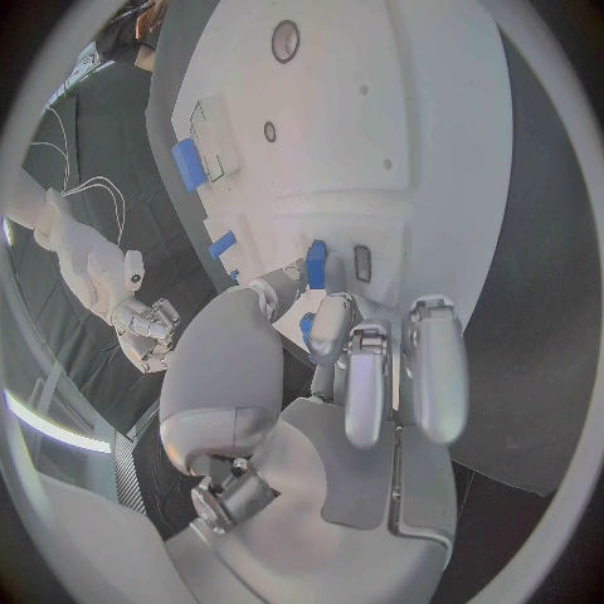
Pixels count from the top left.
I'm wondering how far the spot at pixel <243, 248> is from the spot at pixel <189, 208>. In centimeters, please.
approx 28.6 centimeters
Relative to the spot at pixel <355, 140>, how far back does the spot at pixel <189, 208> sit, in centimeters?
It's 28.8 centimeters deeper.
Which of the spot at pixel <201, 302> and the spot at pixel <243, 248> is at the front, depth-wise?
The spot at pixel <243, 248> is closest.
